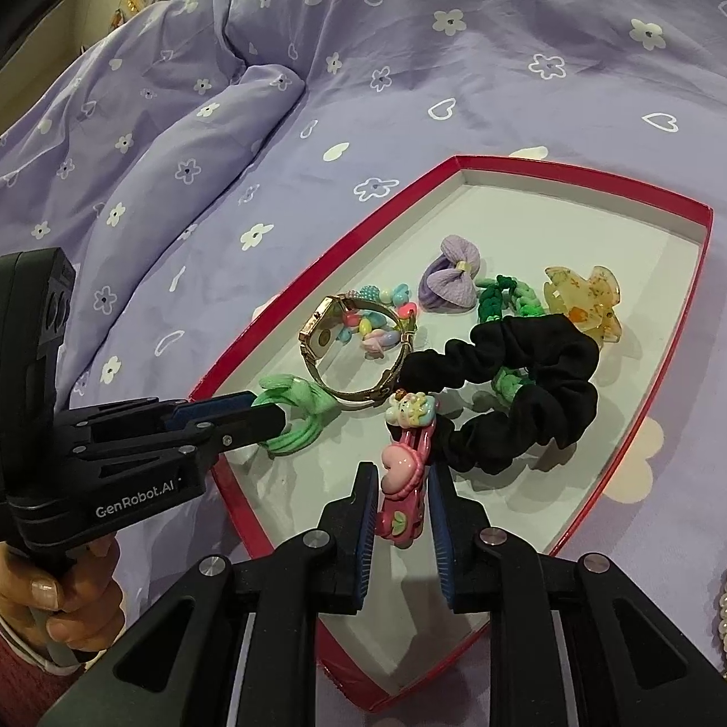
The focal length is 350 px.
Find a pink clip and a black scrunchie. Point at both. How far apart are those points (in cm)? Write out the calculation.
Pink clip: pixel (399, 523), depth ≈ 12.0 cm
Black scrunchie: pixel (551, 407), depth ≈ 10.5 cm
Gap across the image ≈ 6.6 cm
Depth gap = 12.0 - 10.5 = 1.5 cm
Distance = sqrt(gap across the image^2 + depth gap^2) = sqrt(6.6^2 + 1.5^2) = 6.8 cm
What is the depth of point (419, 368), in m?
0.136
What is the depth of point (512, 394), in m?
0.125
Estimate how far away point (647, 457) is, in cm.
10.7
